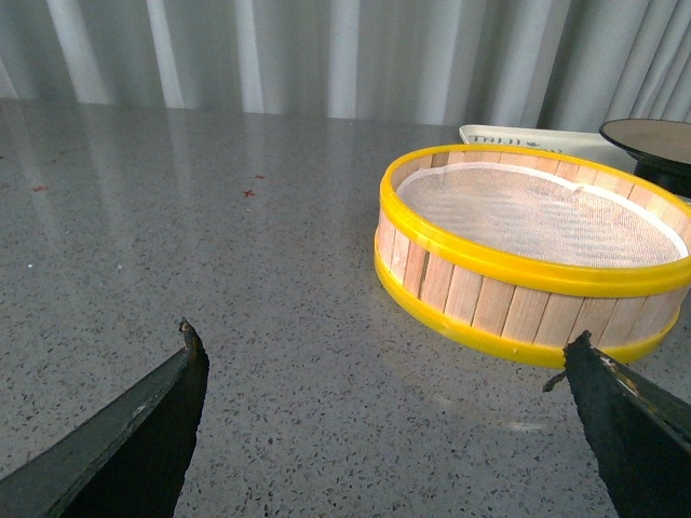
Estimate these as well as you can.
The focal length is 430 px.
Which is more close to camera, the point at (388, 270) or the point at (86, 430)?
Answer: point at (86, 430)
Between the point at (296, 271) and the point at (599, 36), how far is it? (Unit: mm)
Answer: 622
Can you measure the point at (313, 291) to the point at (537, 212)? (Unit: mm)
Answer: 206
For the point at (537, 212) and the point at (398, 234), how much farther from the camera is the first? (Unit: mm)
Answer: 94
camera to the point at (313, 291) longer than camera to the point at (599, 36)? Yes or no?
Answer: no
What is the true 3D distance from the point at (398, 234) to the point at (388, 270)? (Unit: mm)
Answer: 34
